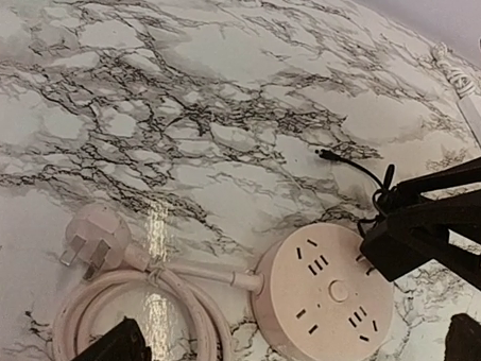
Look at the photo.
Ignoring sideways offset, the socket near (324, 305) is ahead of the fingertips along the gripper's axis by 9 cm.
To be level with the plug near (98, 233), the gripper must still advance 7 cm.
The lateral offset of the plug near (98, 233) from the gripper fingertips is 10 cm to the left.
